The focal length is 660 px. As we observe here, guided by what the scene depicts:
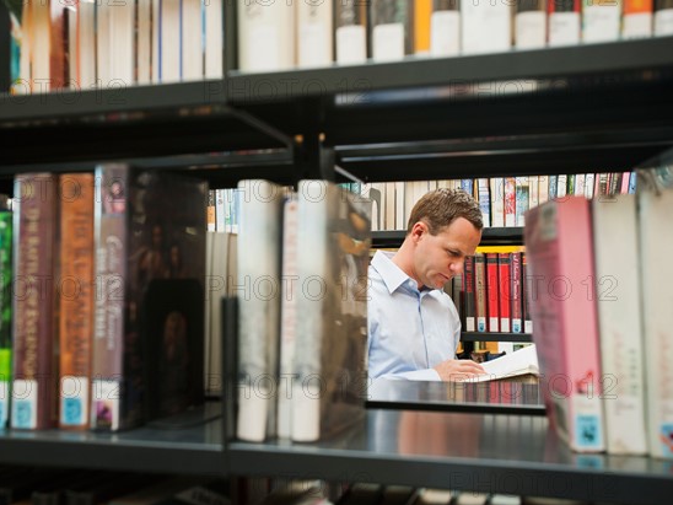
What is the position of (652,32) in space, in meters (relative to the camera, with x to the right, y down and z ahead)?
(0.35, -0.24, 0.74)

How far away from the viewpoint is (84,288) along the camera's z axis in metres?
0.85

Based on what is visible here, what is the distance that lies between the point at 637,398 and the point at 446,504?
0.29 m

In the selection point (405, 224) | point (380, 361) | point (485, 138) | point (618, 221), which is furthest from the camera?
point (405, 224)

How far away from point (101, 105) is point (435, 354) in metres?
2.07

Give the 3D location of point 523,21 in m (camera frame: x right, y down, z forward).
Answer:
(0.21, -0.26, 0.76)

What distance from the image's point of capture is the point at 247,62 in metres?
0.80

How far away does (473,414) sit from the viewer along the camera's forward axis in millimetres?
978

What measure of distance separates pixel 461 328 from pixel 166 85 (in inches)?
99.1

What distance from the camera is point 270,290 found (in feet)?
2.55

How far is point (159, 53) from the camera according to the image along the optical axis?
0.93m

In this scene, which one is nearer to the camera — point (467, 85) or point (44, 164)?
point (467, 85)

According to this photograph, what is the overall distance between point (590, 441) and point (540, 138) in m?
0.47

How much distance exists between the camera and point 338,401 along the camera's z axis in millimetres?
821

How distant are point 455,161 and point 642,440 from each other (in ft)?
1.76

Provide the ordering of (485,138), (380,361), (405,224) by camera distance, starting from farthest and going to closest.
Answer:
1. (405,224)
2. (380,361)
3. (485,138)

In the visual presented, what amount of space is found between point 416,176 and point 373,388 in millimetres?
402

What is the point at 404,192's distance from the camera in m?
3.27

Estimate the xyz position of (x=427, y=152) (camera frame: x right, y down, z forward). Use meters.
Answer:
(0.15, -0.16, 1.06)

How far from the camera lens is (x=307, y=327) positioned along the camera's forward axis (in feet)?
2.51

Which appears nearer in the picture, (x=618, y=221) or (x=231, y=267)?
(x=618, y=221)

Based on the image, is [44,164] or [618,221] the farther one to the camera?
[44,164]

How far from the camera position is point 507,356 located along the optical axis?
6.75 feet
